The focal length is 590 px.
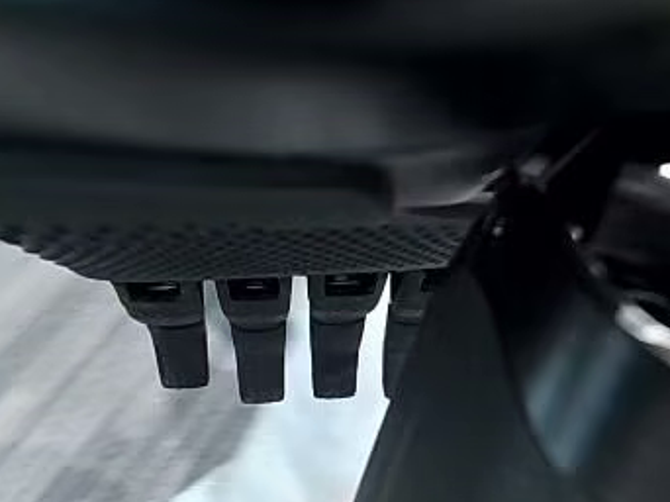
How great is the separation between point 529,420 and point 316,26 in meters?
0.041

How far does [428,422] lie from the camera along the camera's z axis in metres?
0.071

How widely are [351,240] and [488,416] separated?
33 millimetres

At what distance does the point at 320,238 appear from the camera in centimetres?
8.4

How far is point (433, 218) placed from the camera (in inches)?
3.13

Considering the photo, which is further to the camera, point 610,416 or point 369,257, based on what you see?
point 369,257

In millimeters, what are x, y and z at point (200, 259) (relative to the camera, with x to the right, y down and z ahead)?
(-21, 1, 91)

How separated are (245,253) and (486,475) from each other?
0.046 meters

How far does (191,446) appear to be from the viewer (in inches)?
23.29

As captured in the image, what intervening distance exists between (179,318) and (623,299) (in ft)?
0.338

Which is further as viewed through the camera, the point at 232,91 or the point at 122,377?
the point at 122,377

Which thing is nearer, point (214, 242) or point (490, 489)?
point (490, 489)

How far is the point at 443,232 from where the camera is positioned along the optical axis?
83mm

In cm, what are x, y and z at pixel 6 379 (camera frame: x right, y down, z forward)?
(-35.0, 13.6, 59.8)

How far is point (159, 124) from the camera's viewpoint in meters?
0.063

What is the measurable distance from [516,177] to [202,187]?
0.035m

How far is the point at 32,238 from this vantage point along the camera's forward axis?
0.080m

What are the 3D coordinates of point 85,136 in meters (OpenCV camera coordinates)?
(-0.027, -0.012, 0.063)

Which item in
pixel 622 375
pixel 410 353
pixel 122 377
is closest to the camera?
pixel 622 375

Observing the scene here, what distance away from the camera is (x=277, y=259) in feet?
0.302

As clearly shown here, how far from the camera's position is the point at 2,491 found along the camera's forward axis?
534 mm

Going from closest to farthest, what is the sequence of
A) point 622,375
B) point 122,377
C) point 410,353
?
point 622,375
point 410,353
point 122,377
